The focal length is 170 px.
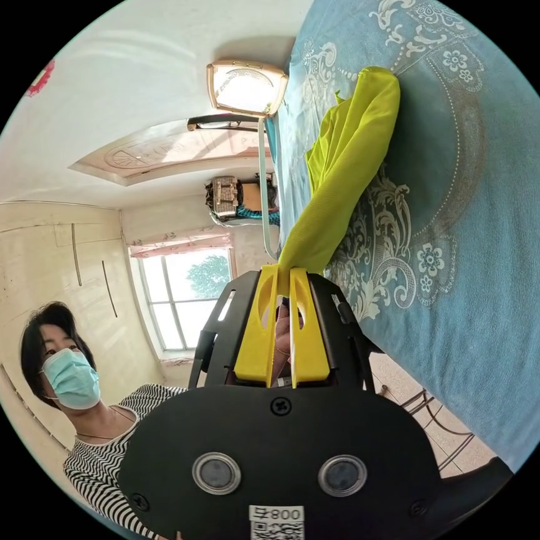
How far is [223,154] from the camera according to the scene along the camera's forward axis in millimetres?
1969

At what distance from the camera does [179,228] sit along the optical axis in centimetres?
347.2

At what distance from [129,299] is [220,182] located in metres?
3.473

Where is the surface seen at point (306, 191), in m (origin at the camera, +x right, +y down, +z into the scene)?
(0.141, -0.313, 0.643)

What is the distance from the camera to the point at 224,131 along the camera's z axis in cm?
139.7

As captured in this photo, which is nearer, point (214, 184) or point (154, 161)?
point (154, 161)

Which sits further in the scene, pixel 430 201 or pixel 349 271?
pixel 349 271

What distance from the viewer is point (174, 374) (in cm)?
414.8

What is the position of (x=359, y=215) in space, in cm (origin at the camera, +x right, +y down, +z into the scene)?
(19.5, -12.2, 34.1)

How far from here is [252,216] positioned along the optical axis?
9.552 ft

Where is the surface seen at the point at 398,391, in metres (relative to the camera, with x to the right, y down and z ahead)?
(0.901, 0.872, 0.841)

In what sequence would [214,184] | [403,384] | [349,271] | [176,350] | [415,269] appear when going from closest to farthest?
[415,269] → [349,271] → [403,384] → [214,184] → [176,350]

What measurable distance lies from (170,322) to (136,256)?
201.1 cm

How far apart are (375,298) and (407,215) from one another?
0.578 ft

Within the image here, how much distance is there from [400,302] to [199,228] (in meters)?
3.832

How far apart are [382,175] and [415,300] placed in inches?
8.89

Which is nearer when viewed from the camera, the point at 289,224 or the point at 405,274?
the point at 405,274

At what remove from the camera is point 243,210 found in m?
2.847

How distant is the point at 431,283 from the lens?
0.183 meters

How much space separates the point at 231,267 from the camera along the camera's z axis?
3.866 metres

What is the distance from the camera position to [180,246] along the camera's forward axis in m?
3.589

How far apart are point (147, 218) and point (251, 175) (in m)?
2.595

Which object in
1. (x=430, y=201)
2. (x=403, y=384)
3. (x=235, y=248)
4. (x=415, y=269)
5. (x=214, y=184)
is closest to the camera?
(x=430, y=201)
